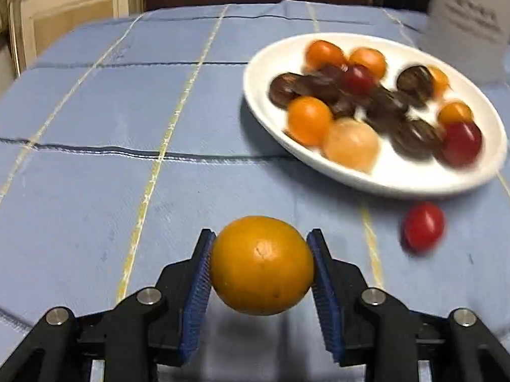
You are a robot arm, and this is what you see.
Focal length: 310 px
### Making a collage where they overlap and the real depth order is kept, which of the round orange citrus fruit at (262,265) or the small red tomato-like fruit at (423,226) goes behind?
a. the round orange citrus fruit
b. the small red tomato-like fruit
b. the small red tomato-like fruit

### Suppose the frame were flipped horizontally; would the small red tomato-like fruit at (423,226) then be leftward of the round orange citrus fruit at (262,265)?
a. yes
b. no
a. yes

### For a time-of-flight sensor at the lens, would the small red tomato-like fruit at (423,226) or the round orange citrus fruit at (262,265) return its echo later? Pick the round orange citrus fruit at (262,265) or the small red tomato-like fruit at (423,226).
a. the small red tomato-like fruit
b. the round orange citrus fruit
a. the small red tomato-like fruit

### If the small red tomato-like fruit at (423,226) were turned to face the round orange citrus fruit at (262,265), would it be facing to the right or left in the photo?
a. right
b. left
b. left

